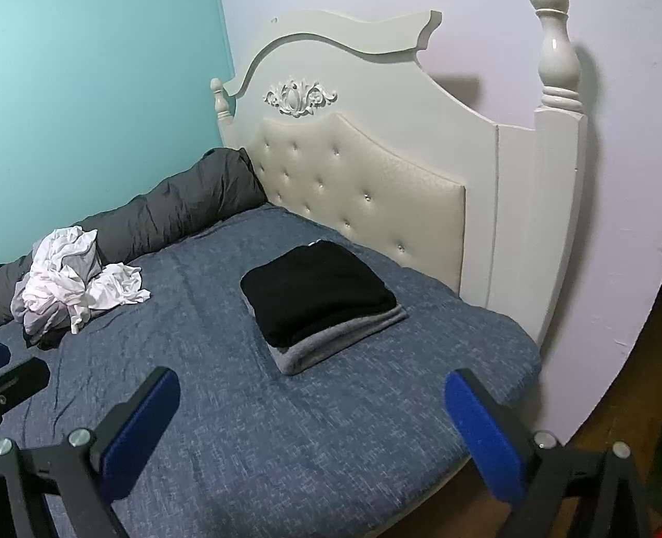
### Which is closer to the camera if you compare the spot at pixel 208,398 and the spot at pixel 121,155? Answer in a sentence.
In the comparison between the spot at pixel 208,398 and the spot at pixel 121,155, the closer to the camera is the spot at pixel 208,398.

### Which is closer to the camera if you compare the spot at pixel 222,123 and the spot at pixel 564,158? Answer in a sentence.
In the comparison between the spot at pixel 222,123 and the spot at pixel 564,158, the closer to the camera is the spot at pixel 564,158.

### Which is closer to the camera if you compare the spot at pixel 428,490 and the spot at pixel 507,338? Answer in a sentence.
In the comparison between the spot at pixel 428,490 and the spot at pixel 507,338, the closer to the camera is the spot at pixel 428,490.

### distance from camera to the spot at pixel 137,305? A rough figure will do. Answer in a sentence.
The z-distance from the camera to the spot at pixel 137,305 is 798 mm.

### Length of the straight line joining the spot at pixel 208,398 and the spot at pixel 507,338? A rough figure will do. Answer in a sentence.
The spot at pixel 208,398 and the spot at pixel 507,338 sit about 513 mm from each other.

